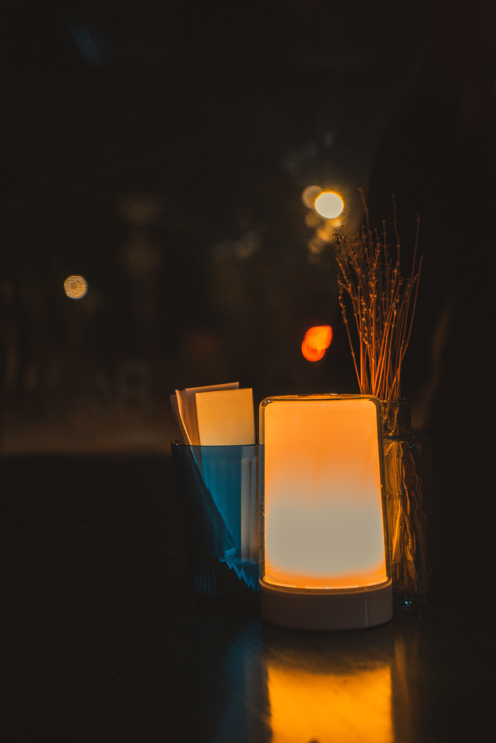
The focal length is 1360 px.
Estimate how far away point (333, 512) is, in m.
0.98
